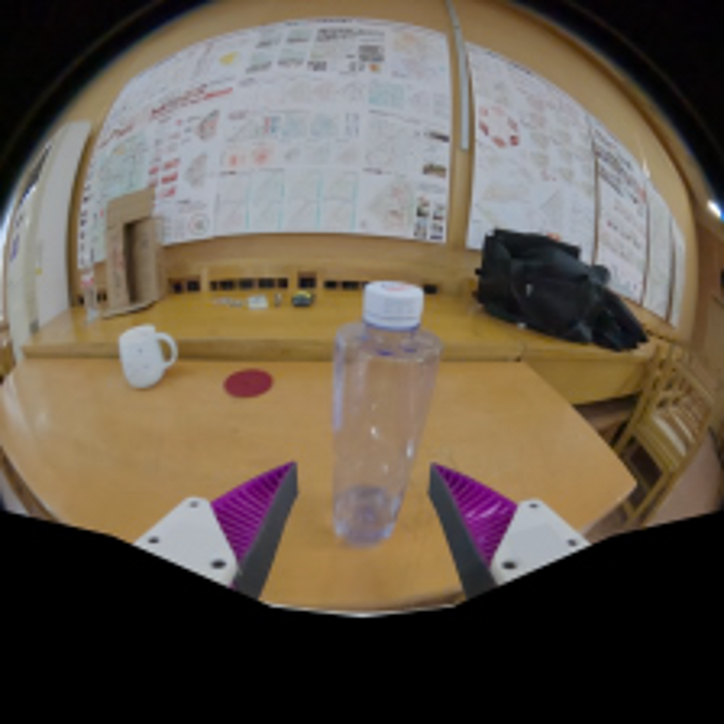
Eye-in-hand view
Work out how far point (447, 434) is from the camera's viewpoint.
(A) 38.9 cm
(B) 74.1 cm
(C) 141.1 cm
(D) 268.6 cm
A
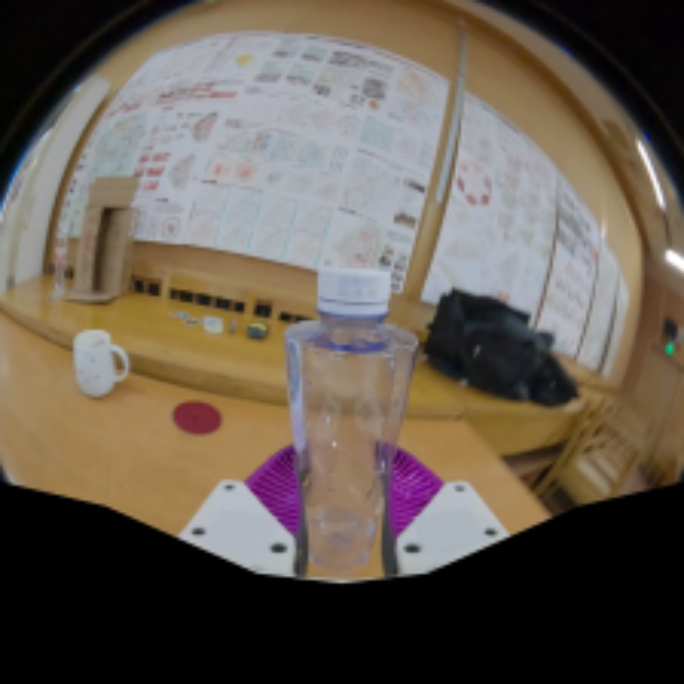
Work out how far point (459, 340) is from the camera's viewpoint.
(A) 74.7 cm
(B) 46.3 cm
A
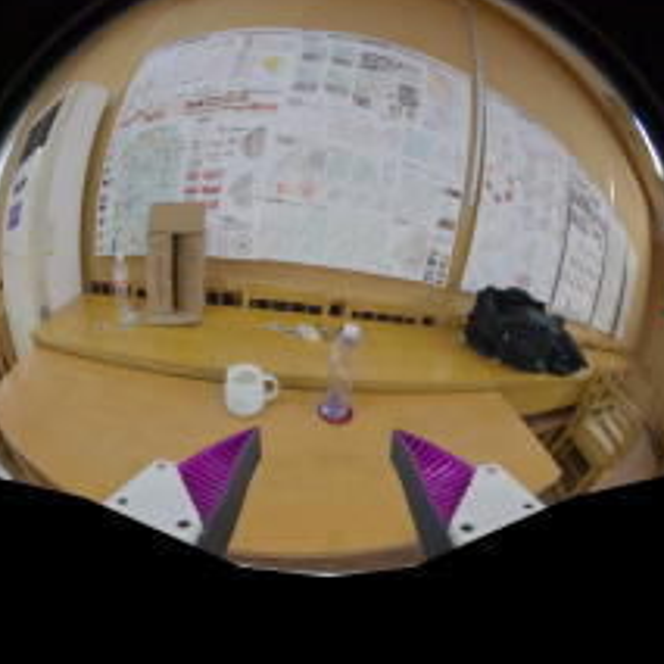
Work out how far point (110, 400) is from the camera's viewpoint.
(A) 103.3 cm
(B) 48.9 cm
B
